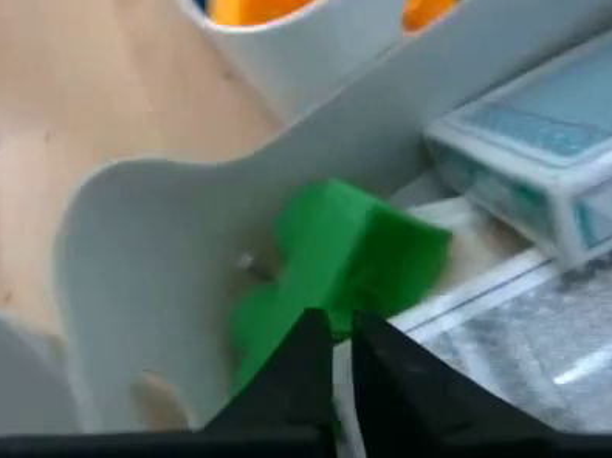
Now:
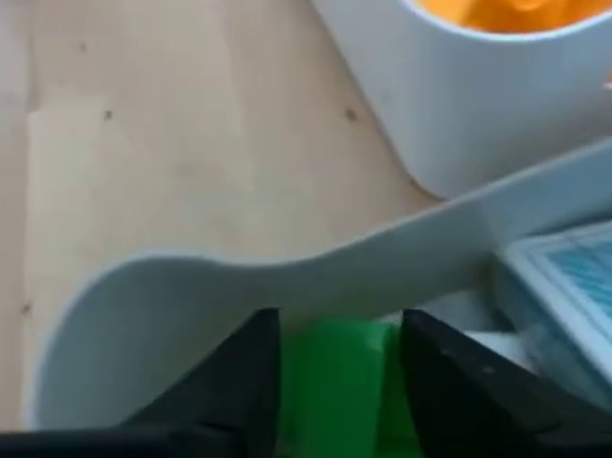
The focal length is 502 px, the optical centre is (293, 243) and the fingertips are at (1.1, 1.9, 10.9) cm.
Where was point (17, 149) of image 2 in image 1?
out of view
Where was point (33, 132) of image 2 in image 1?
out of view
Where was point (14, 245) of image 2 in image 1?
out of view
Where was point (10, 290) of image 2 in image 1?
out of view
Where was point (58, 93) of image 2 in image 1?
[11, 135]
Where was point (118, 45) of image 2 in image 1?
[49, 87]
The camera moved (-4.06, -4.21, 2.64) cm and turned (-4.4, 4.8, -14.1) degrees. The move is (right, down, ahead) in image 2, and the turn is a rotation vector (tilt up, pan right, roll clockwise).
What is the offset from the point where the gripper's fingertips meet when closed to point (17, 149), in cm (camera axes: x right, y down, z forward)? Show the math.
Match in image 1: out of view, so can't triangulate
Depth by eye: about 16.8 cm
Right of the camera = (x - centre x) * depth / focal length = (17 - 293) * 16.8 / 502 = -9.2 cm
Down from the camera = (y - centre y) * depth / focal length = (149 - 243) * 16.8 / 502 = -3.1 cm
From the fingertips = (right, down, depth) - fingertips = (-9.2, -3.1, 16.8) - (1.1, 1.9, 10.9) = (-10.3, -5.0, 5.9) cm
Between the fingers? no
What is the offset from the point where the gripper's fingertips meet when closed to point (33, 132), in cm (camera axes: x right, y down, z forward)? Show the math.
Match in image 1: out of view, so can't triangulate
Depth by eye: about 16.9 cm
Right of the camera: about -8.9 cm
Down from the camera: about -3.8 cm
From the fingertips = (right, down, depth) - fingertips = (-8.9, -3.8, 16.9) - (1.1, 1.9, 10.9) = (-10.0, -5.7, 6.0) cm
Between the fingers? no
